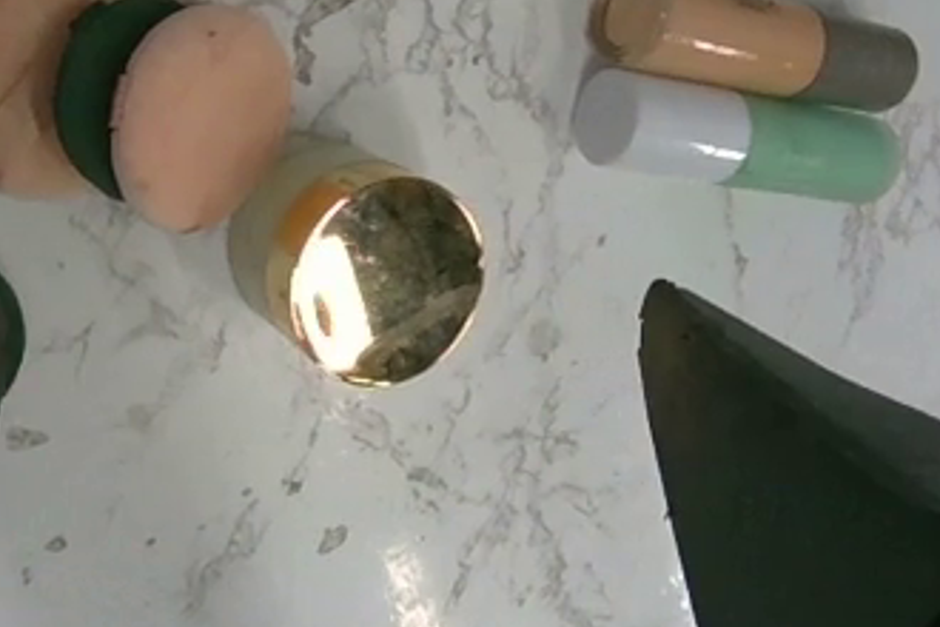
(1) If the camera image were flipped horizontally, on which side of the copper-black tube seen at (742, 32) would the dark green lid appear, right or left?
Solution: right
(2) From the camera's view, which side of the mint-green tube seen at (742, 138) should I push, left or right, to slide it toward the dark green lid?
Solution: right
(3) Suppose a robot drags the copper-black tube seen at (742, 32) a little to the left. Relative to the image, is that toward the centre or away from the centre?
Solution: toward the centre
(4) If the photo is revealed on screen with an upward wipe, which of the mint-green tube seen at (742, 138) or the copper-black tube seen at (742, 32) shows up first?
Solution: the mint-green tube
